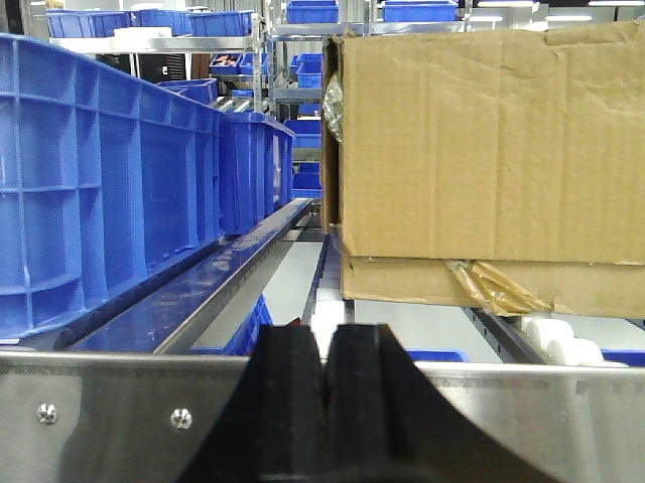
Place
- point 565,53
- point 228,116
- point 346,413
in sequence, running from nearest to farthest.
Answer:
point 346,413 → point 565,53 → point 228,116

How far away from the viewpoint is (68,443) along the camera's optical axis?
0.194m

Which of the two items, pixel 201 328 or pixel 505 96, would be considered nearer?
pixel 201 328

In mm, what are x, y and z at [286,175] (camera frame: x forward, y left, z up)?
(942, 72, 95)

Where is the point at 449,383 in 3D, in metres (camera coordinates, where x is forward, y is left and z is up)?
(0.212, -0.053, -0.067)

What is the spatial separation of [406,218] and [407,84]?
9.2cm

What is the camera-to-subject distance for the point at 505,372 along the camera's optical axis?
0.190 meters

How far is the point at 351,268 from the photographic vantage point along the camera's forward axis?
0.372m

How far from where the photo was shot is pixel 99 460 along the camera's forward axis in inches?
7.54

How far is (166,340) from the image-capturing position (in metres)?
0.251

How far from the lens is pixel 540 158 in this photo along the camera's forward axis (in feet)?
1.085

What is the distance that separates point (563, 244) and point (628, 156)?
67 mm

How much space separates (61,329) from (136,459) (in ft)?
0.405

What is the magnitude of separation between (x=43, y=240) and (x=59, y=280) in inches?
0.97

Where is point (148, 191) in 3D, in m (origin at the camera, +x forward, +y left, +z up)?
(0.410, 0.145, 0.028)

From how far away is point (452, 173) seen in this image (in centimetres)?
34.1

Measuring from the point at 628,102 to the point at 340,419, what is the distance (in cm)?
32.1

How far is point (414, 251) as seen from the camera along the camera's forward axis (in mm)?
353

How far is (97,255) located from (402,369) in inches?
11.01

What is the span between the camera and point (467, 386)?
0.642ft

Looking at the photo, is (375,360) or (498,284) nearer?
(375,360)

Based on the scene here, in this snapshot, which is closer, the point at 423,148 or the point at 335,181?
the point at 423,148

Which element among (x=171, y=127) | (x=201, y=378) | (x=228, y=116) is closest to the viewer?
(x=201, y=378)
